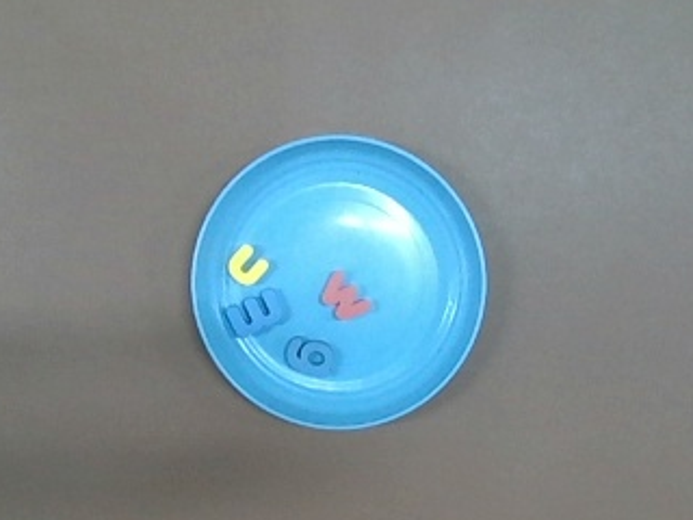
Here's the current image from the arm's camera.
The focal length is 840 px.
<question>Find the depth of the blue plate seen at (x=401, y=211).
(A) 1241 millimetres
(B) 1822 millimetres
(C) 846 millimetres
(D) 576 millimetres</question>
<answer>D</answer>
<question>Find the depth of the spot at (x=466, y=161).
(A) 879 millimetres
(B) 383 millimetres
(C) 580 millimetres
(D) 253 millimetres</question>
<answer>C</answer>
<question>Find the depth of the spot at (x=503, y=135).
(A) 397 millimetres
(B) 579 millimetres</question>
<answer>B</answer>
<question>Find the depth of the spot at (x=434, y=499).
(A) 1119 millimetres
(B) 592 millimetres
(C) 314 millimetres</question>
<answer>B</answer>
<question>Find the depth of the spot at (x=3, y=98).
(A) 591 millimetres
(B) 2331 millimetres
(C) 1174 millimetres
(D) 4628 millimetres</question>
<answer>A</answer>
